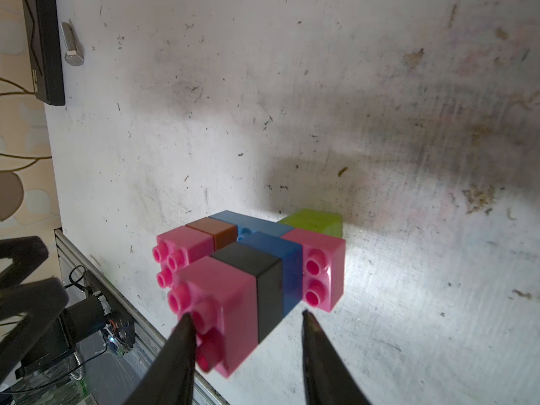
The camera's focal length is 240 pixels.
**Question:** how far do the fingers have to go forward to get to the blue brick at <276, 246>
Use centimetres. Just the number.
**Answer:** 3.7

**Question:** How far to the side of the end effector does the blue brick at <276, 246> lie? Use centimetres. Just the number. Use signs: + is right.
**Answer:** 1.3

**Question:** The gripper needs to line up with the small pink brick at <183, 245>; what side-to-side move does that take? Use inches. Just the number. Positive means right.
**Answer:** -1.5

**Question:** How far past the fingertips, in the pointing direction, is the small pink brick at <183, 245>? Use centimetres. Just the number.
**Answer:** 4.7

